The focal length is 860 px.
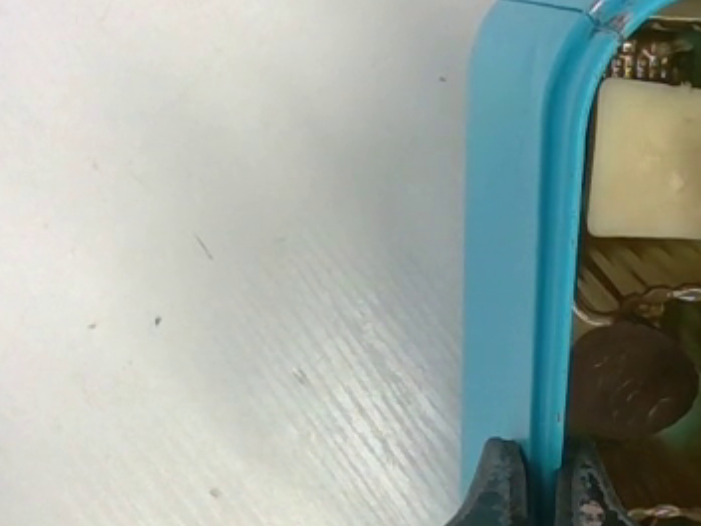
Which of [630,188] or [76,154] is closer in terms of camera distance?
[630,188]

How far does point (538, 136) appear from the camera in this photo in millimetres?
114

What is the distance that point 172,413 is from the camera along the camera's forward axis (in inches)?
10.24

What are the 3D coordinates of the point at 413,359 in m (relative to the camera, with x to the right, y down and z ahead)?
(0.018, 0.027, 0.247)

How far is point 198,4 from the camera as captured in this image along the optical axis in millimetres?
250

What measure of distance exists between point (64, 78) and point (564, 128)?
18.1cm

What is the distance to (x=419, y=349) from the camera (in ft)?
0.808

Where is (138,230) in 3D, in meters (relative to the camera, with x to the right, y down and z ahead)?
(-0.056, -0.008, 0.257)

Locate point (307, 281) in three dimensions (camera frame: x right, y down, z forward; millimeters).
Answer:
(-11, 6, 250)

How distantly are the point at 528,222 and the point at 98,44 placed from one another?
0.556ft

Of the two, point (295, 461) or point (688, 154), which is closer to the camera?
point (688, 154)

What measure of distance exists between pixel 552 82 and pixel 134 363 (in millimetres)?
180

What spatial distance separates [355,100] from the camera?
0.244 meters

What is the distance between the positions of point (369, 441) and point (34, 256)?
104 mm

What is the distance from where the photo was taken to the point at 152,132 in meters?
0.254

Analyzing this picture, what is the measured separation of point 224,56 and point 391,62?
44 mm

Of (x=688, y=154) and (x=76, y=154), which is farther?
(x=76, y=154)

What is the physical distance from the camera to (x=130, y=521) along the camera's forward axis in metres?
0.265

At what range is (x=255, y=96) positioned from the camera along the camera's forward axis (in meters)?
0.249

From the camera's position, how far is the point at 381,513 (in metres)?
0.252

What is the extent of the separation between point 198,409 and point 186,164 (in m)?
0.068
